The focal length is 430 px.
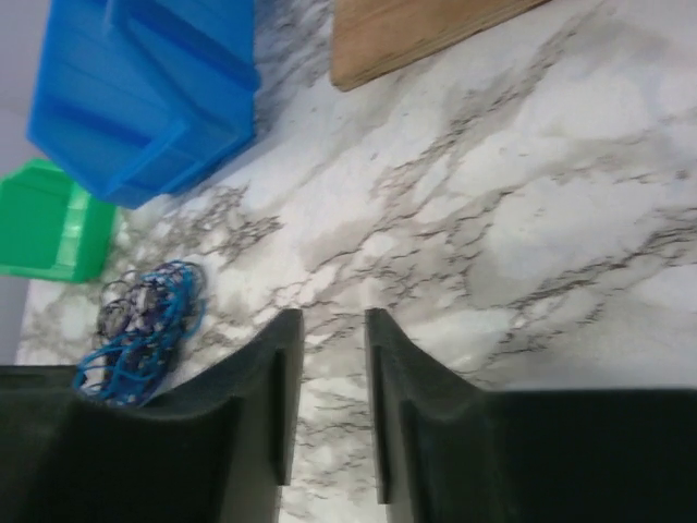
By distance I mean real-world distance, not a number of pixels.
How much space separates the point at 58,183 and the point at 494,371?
0.525 meters

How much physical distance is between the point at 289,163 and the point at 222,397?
24.0cm

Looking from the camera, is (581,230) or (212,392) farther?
(581,230)

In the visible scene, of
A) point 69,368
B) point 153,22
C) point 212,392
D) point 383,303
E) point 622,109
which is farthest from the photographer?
point 69,368

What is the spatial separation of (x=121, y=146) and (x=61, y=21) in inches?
4.60

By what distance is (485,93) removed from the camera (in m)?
0.209

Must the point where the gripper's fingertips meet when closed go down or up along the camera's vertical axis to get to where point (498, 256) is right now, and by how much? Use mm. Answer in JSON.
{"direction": "up", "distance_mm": 23}

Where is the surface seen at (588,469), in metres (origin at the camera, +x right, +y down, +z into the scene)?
(0.017, 0.014, 0.030)

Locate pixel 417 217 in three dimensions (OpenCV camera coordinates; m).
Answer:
(0.034, -0.024, 0.220)

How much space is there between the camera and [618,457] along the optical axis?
0.030 metres

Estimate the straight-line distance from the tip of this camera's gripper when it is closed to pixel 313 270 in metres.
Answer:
0.114

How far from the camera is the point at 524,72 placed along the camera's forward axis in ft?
0.650

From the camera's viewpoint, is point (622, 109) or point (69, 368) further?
point (69, 368)

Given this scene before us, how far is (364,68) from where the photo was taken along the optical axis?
25.0cm

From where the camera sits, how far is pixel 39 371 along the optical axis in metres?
0.284

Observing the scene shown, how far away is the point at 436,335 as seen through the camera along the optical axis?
0.201m

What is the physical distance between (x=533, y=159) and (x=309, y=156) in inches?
5.75

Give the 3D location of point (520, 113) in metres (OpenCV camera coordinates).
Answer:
(0.078, -0.069, 0.196)

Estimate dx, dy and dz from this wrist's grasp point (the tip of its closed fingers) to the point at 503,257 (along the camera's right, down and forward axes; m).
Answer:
(0.073, -0.022, 0.039)

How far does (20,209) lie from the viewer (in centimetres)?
52.9

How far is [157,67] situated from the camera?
0.857 ft

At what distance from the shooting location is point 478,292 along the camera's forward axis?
0.630 ft

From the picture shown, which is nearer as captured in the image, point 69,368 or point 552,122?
point 552,122

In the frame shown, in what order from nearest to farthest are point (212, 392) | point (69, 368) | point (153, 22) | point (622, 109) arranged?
1. point (212, 392)
2. point (622, 109)
3. point (153, 22)
4. point (69, 368)

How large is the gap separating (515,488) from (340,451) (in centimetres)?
21.1

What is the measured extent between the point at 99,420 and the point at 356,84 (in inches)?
10.26

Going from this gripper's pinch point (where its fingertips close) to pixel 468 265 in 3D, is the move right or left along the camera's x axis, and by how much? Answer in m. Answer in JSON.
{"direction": "right", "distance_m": 0.060}
